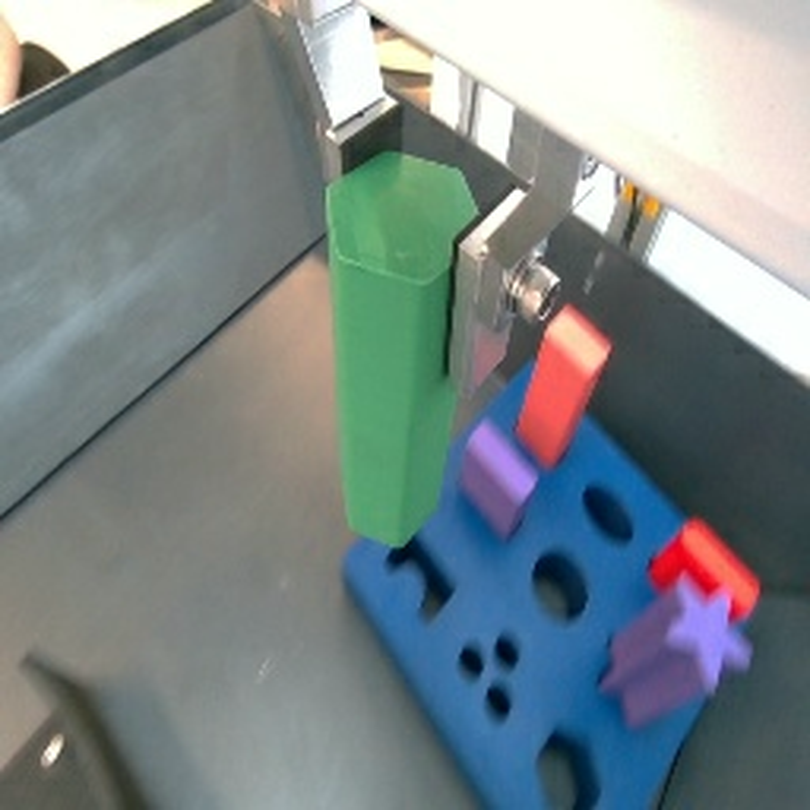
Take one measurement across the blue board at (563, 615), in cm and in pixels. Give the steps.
Real size ≈ 19.4 cm
Opposite edges: (422, 705), (647, 563)
Apparent size = √((647 - 422)² + (705 - 563)²) = 266 px
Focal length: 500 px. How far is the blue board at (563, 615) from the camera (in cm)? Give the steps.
Distance from the camera = focal length · real size / apparent size = 500 · 19.4 / 266 = 36.5 cm
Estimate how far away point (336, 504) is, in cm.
45.4
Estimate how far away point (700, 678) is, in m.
0.26
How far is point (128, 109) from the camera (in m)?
0.48
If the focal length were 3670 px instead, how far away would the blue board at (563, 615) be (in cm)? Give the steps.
Distance from the camera = focal length · real size / apparent size = 3670 · 19.4 / 266 = 267.7 cm
